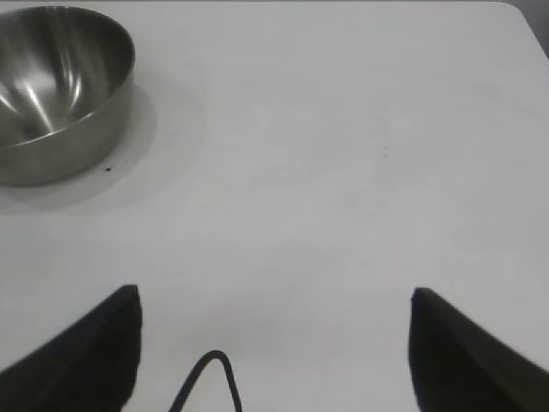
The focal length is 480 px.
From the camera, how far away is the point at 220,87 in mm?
520

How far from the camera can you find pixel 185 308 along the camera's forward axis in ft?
1.154

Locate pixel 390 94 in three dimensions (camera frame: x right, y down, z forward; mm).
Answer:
(123, -119, 508)

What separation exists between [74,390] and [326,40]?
21.68 inches

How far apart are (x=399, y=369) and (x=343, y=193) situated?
0.511 ft

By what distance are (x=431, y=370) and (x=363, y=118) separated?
1.313 feet

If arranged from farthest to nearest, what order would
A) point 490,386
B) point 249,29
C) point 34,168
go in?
point 249,29, point 34,168, point 490,386

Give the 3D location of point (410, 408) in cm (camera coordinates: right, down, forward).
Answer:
(8.5, 12.7, 30.6)

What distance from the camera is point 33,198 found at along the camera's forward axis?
42.0 cm

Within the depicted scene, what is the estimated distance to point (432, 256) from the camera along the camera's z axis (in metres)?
0.377

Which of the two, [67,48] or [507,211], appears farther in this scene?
[67,48]

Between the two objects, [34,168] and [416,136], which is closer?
[34,168]

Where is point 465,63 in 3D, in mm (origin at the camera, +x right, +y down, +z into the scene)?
(215, -161, 543)

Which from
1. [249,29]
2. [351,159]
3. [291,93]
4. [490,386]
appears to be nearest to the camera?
[490,386]

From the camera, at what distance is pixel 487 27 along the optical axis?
59.0 cm

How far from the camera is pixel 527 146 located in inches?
17.87

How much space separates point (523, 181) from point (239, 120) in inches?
10.58

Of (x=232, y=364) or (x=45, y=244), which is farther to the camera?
(x=45, y=244)

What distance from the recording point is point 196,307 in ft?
1.155

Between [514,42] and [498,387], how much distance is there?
591 millimetres

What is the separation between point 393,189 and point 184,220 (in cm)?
18.3

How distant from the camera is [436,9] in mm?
618

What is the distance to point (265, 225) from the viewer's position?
1.308ft
